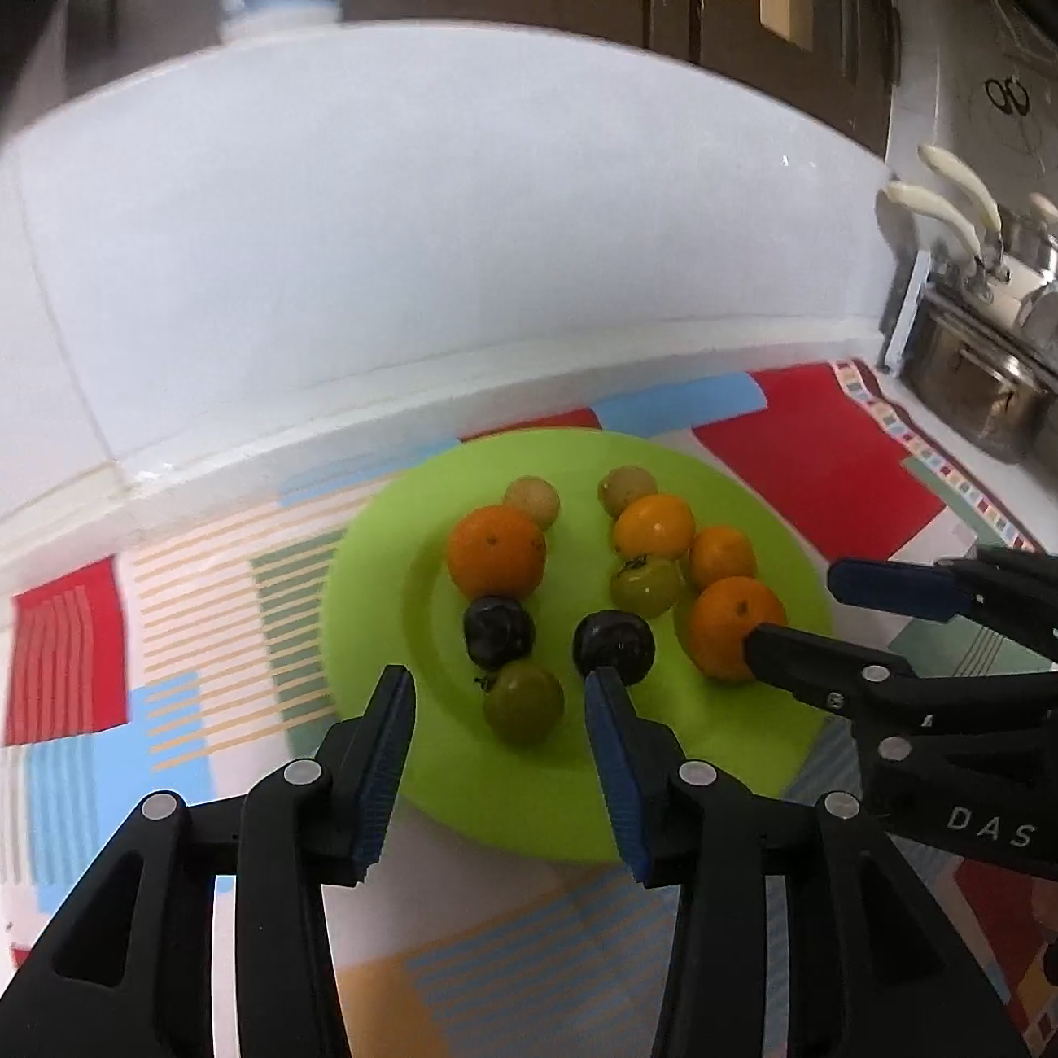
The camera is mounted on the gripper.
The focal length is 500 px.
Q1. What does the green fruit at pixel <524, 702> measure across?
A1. About 3 cm, judging by the image.

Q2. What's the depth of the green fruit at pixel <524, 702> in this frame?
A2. It's roughly 16 cm from the lens.

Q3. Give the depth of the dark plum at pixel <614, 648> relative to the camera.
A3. I'd estimate 17 cm.

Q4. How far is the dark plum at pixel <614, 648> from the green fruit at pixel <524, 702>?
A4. About 4 cm.

